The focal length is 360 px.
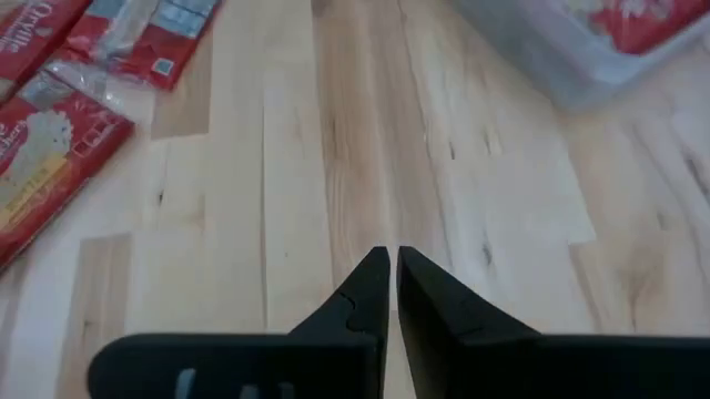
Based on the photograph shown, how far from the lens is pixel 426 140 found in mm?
265

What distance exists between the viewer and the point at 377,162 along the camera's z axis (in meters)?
0.260

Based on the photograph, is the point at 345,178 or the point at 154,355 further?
the point at 345,178

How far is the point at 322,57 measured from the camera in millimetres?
295

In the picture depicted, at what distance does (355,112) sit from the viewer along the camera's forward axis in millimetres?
275

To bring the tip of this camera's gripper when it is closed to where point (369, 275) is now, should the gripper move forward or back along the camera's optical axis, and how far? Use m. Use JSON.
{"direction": "back", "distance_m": 0.026}

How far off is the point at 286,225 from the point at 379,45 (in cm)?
16.8

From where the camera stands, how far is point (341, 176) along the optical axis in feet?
0.845

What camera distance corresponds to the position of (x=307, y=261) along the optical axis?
23.8cm

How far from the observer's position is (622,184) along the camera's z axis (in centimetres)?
24.6

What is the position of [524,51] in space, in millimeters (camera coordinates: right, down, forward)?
(125, -112, 265)

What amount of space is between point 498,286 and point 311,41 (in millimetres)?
241

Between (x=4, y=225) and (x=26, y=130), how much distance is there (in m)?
0.075

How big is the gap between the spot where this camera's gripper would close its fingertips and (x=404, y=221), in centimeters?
13.7

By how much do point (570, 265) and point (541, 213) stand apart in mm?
38

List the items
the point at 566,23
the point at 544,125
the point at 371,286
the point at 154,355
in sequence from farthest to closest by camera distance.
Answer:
the point at 544,125
the point at 566,23
the point at 371,286
the point at 154,355

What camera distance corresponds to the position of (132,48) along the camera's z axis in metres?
0.298

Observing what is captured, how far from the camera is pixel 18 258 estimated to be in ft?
0.811

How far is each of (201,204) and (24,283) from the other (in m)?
0.127

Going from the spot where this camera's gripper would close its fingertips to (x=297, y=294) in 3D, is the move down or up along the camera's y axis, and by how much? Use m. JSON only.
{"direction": "down", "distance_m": 0.041}

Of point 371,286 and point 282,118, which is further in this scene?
point 282,118

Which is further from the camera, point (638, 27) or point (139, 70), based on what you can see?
point (139, 70)

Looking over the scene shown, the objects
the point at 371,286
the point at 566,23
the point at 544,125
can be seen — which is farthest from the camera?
the point at 544,125

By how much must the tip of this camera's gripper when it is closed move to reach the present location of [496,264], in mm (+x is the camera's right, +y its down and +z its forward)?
(80, 22, 122)

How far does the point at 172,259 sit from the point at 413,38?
252mm

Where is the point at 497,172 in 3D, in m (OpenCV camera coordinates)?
(0.100, -0.021, 0.253)

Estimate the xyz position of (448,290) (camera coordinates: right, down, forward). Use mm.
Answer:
(19, 19, 75)
